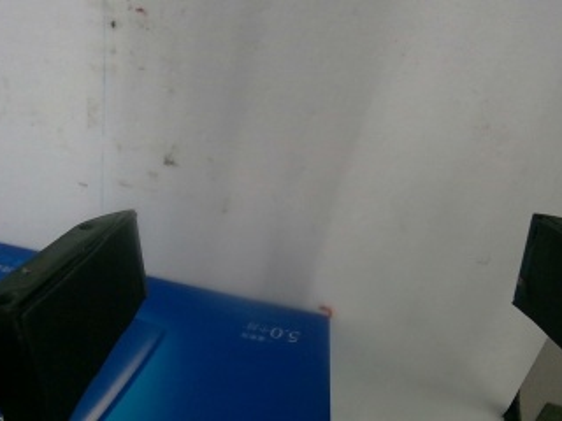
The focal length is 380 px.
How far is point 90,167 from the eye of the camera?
23.0 cm

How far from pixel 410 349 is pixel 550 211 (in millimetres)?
123

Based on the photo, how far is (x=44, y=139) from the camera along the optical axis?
0.743ft

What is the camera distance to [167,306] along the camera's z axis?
9.12 inches

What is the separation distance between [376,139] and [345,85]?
0.034 meters

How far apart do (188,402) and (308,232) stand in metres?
0.110

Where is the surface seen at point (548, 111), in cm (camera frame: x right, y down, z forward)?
(14.0, -5.2, 19.3)

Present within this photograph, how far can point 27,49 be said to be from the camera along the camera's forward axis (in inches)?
8.23

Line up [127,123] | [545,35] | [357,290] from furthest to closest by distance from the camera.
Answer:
1. [357,290]
2. [127,123]
3. [545,35]

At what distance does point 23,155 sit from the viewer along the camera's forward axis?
9.11 inches

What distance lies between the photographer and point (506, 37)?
18.3cm

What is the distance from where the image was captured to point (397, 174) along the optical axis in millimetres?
212

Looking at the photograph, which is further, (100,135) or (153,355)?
(100,135)

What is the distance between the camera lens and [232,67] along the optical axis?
7.93 inches

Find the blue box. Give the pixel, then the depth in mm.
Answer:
(209, 360), 200 mm

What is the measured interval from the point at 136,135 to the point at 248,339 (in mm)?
132

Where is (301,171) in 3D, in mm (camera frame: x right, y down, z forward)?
(12, -22, 217)

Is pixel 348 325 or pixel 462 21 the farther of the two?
pixel 348 325

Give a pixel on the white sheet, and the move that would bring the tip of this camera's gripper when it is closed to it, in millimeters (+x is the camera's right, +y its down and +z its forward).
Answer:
(315, 132), offset (6, -50, 96)
